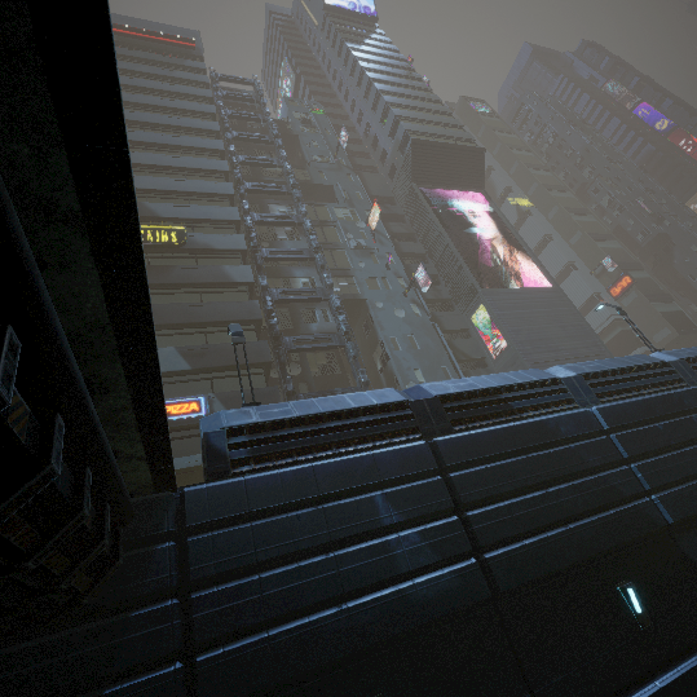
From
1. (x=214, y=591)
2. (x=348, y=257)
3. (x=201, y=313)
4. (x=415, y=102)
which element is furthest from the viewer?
(x=415, y=102)

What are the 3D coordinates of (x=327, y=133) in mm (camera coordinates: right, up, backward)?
(-2315, 24541, -46628)

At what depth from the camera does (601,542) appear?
33.4 ft

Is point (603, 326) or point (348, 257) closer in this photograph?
point (348, 257)

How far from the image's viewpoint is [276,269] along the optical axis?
3107cm

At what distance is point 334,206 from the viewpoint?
125 ft

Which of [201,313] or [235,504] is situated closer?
[235,504]

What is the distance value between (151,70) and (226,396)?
116 feet

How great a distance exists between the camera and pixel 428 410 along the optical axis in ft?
38.6

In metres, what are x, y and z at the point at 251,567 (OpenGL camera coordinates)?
(-1.83, -4.14, -8.03)

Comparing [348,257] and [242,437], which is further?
[348,257]

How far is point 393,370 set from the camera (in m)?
28.8

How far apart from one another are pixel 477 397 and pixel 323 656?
7.90 meters

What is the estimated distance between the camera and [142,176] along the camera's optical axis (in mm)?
28850

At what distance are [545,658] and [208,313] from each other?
20634 mm

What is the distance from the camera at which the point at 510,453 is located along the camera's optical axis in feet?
36.5

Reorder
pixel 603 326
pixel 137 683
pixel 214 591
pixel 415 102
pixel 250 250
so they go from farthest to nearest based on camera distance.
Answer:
1. pixel 603 326
2. pixel 415 102
3. pixel 250 250
4. pixel 214 591
5. pixel 137 683

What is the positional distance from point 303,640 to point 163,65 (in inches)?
1941

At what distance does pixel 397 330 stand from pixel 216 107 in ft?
97.1

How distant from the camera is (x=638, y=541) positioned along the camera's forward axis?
10718 mm

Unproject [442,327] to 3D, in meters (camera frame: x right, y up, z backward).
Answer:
(7.90, 1.76, -34.25)

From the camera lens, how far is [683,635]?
9.54 meters

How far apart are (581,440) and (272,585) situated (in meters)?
9.61
